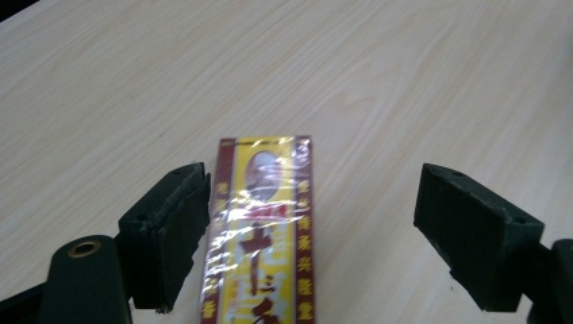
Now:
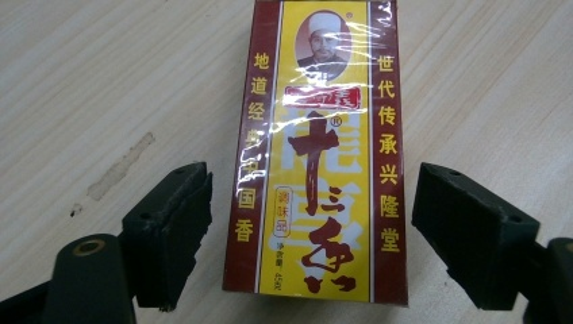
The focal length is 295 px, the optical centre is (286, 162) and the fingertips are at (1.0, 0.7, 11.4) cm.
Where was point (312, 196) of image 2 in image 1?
[254, 282]
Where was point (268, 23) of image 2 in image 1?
[227, 161]
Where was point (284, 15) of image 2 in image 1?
[238, 155]
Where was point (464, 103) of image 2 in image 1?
[361, 212]
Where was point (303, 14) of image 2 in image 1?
[250, 153]
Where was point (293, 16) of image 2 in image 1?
[244, 155]
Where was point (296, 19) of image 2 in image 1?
[246, 157]
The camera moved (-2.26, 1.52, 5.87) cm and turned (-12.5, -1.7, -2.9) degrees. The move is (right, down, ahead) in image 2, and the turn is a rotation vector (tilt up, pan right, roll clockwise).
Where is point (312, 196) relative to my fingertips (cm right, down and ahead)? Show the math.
Match in image 1: (254, 282)
Lens distortion: small
With the camera's turn undone = (254, 282) rotated by (12.5, 1.7, 2.9) degrees = (260, 210)
Disparity in x = 260 - 312 = -52 px
Pixels from centre = 260 - 286 = -26 px
Depth = (focal length * move right - pixels from centre * move ahead) / disparity = (295 * (-2.26) - (-26) * 5.87) / (-52) = (-666.7 - (-152.62)) / (-52) = -514.08 / (-52) = 9.9 cm
Right of the camera = (x - centre x) * depth / focal length = (312 - 286) * 9.9 / 295 = 0.9 cm
Down from the camera = (y - centre y) * depth / focal length = (196 - 162) * 9.9 / 295 = 1.1 cm
Offset = (right, down, depth) - fingertips = (0.9, 1.1, 9.9) - (1.0, 0.7, 11.4) = (-0.1, 0.4, -1.5) cm
If I closed now, would that point be between the fingertips? yes
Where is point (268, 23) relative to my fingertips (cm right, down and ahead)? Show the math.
Match in image 1: (227, 161)
Lens distortion: small
With the camera's turn undone = (227, 161) rotated by (12.5, 1.7, 2.9) degrees = (236, 93)
Disparity in y = 93 - 23 = 70 px
Pixels from centre = 93 - 162 = -69 px
Depth = (focal length * move down - pixels from centre * move ahead) / disparity = (295 * 1.52 - (-69) * 5.87) / 70 = (448.4 - (-405.03)) / 70 = 853.43 / 70 = 12.2 cm
Right of the camera = (x - centre x) * depth / focal length = (268 - 286) * 12.2 / 295 = -0.7 cm
Down from the camera = (y - centre y) * depth / focal length = (23 - 162) * 12.2 / 295 = -5.7 cm
Offset = (right, down, depth) - fingertips = (-0.7, -5.7, 12.2) - (1.0, 0.7, 11.4) = (-1.7, -6.4, 0.8) cm
If I closed now, would that point be between the fingertips? no
